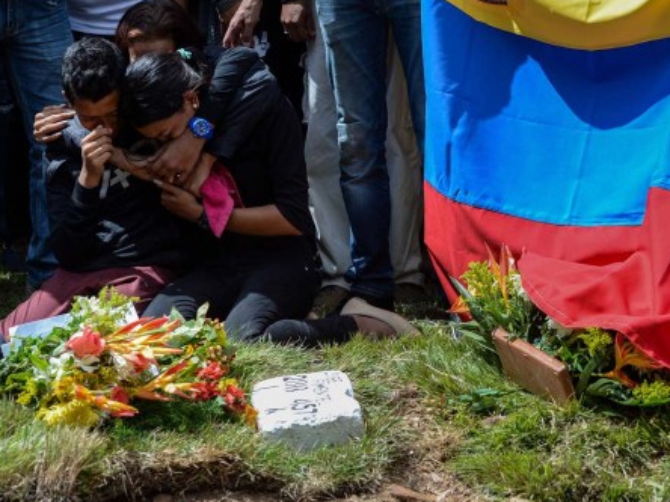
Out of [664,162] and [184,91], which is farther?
[184,91]

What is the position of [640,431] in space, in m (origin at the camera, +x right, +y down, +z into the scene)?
(0.87, 0.52, 4.10)

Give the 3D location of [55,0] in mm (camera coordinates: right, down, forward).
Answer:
(-1128, -1010, 5864)

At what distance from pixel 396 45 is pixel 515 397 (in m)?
1.84

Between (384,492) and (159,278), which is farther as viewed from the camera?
(159,278)

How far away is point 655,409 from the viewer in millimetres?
4159

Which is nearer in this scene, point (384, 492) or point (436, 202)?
point (384, 492)

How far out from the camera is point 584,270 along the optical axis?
451 centimetres

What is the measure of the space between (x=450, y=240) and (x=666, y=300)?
1058mm

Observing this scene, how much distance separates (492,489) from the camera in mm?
4014

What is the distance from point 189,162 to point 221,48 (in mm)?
534

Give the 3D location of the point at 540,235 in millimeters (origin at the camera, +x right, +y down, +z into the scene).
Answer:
(683, -50, 4767)

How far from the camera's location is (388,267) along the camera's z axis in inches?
224

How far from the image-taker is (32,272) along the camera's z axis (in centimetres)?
615

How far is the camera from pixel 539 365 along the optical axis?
14.0ft

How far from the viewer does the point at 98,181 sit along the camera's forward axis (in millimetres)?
5209

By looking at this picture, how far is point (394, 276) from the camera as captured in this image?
594 cm

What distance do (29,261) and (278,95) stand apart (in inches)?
57.8

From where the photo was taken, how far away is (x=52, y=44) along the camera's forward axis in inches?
231

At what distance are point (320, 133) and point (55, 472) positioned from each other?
2.60m

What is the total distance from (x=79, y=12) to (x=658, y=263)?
10.1 ft
